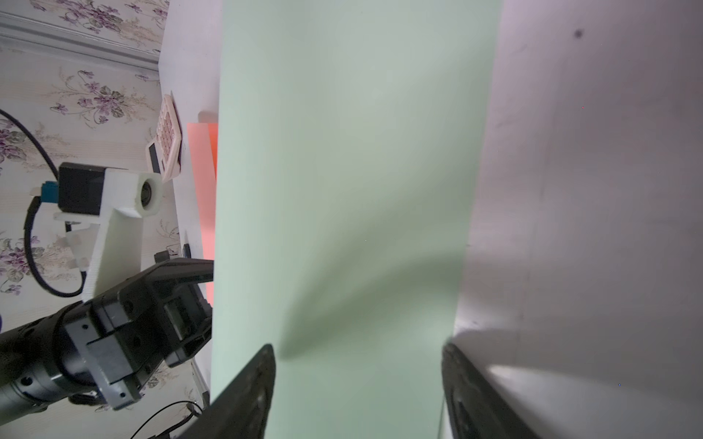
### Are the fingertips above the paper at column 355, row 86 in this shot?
no

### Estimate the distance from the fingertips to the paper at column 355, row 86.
0.092 m

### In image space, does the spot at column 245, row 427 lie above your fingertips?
no

